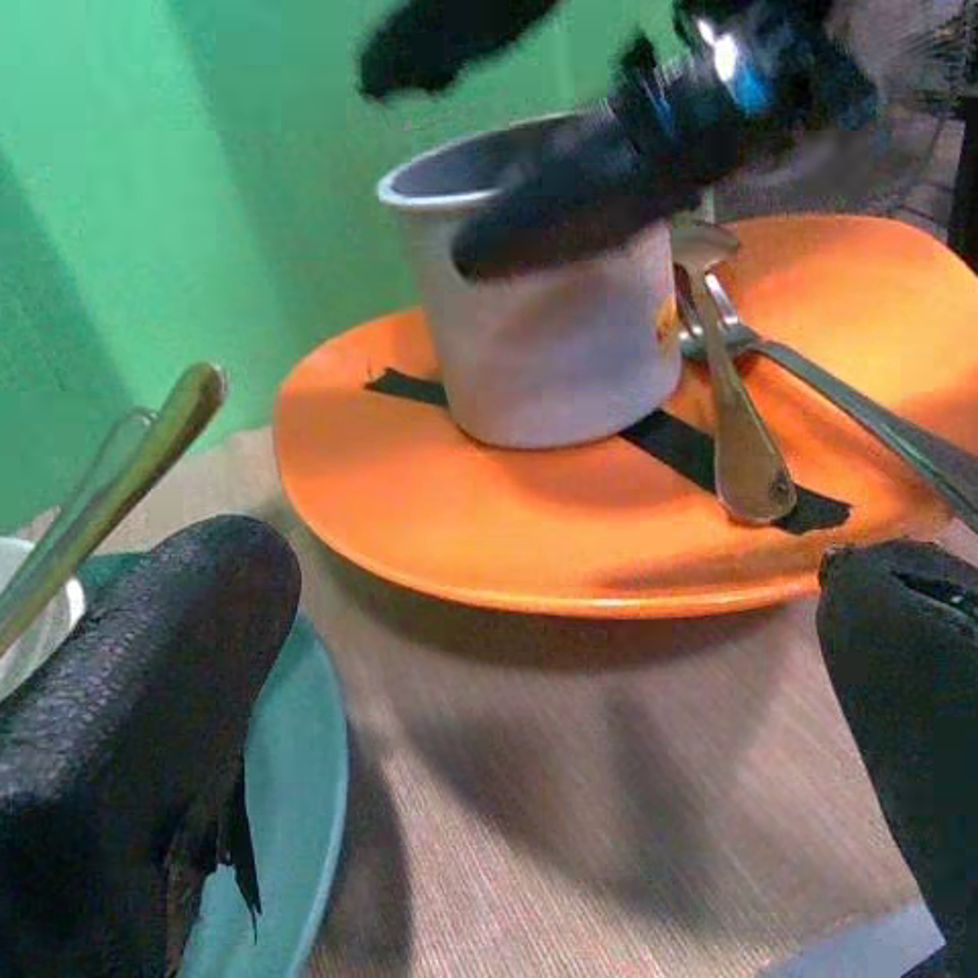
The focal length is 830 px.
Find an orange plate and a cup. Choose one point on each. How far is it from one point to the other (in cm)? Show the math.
Orange plate: at (591, 530), depth ≈ 20.8 cm
Cup: at (555, 357), depth ≈ 22.1 cm
Difference in the image plane ≈ 4.6 cm
Depth difference = 22.1 - 20.8 = 1.3 cm
Total distance = √(difference in the image plane² + depth difference²) = √(4.6² + 1.3²) = 4.8 cm
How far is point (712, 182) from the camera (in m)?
0.17
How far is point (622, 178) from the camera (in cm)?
16.6
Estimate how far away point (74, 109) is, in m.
0.31
